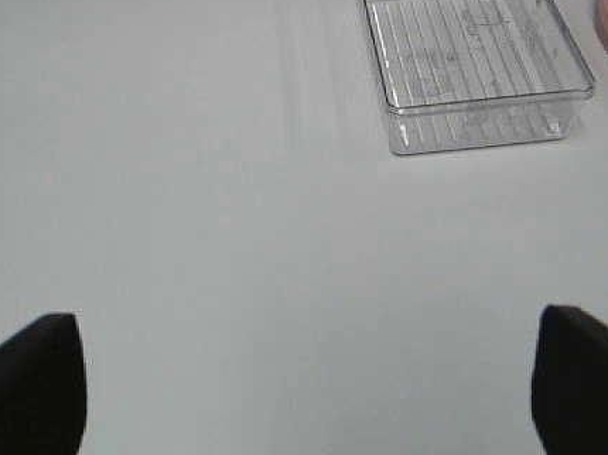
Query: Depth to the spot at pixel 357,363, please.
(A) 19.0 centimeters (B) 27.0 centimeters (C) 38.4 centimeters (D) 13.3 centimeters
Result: (C) 38.4 centimeters
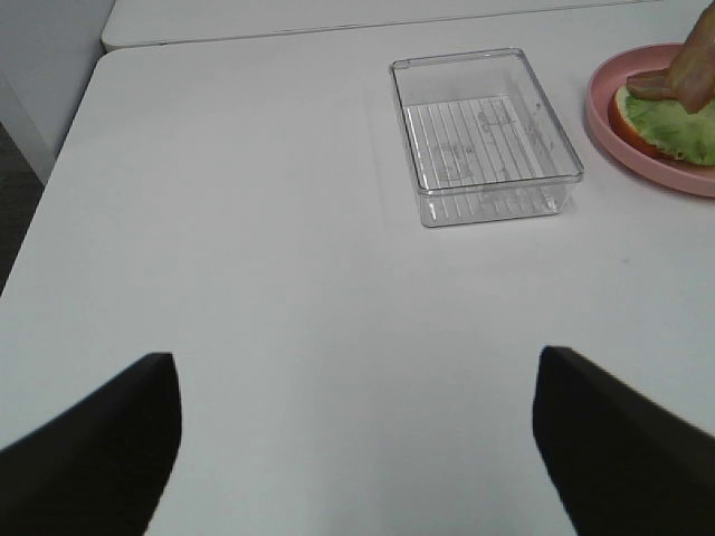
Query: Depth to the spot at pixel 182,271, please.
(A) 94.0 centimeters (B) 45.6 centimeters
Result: (B) 45.6 centimeters
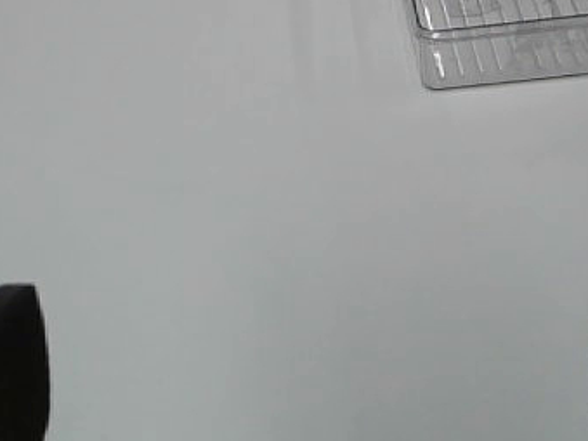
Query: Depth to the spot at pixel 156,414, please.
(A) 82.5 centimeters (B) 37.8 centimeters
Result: (B) 37.8 centimeters
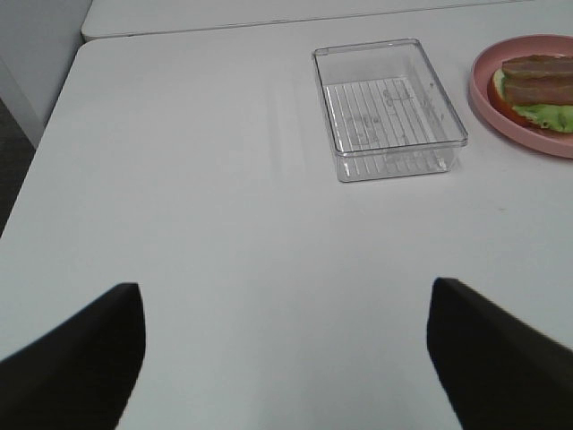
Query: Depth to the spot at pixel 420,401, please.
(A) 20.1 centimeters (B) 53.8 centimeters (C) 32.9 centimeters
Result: (C) 32.9 centimeters
